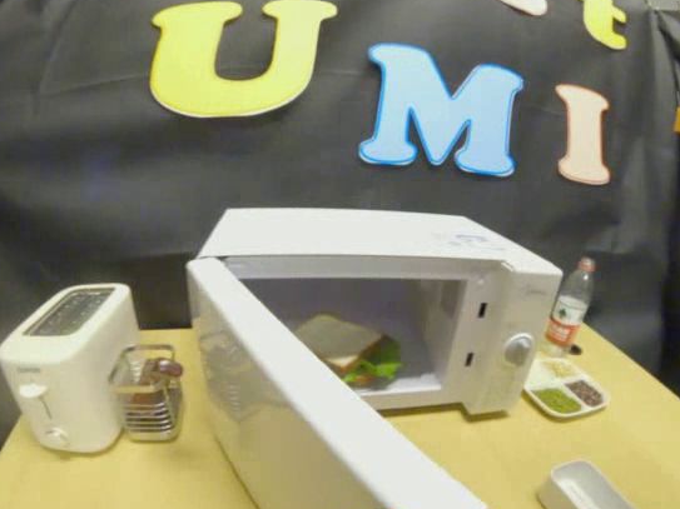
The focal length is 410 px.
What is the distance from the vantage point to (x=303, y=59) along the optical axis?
2.246 feet

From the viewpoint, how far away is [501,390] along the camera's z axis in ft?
1.707

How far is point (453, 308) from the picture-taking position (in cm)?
52.2

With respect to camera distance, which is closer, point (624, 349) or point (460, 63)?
point (460, 63)

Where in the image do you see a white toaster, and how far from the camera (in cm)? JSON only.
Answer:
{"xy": [68, 364], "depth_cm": 36.9}

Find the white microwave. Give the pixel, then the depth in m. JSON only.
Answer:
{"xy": [373, 250], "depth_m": 0.452}

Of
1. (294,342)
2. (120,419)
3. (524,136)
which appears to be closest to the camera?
(294,342)

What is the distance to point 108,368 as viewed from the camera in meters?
0.447

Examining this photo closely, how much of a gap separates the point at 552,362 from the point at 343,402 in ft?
2.165

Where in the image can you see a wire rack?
(149, 387)

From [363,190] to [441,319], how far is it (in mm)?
362

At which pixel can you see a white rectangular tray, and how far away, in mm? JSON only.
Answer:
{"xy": [594, 497], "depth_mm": 336}

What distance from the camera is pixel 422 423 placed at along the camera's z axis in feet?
1.705

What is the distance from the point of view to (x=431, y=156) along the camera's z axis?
0.821 metres

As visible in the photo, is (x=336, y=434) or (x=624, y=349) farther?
(x=624, y=349)

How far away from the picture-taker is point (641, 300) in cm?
91.3

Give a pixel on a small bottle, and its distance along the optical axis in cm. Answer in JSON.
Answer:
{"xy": [567, 305], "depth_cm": 68.5}

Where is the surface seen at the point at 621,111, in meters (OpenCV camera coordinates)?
(0.741, -0.505, 0.840)

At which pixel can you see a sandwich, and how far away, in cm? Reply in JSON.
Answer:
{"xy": [347, 345], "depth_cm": 57.4}

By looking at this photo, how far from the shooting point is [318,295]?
662 millimetres

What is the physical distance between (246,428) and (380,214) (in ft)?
1.563

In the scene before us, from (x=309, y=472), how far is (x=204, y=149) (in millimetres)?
655

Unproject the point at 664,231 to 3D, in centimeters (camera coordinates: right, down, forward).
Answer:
(90.5, -13.8, 87.0)
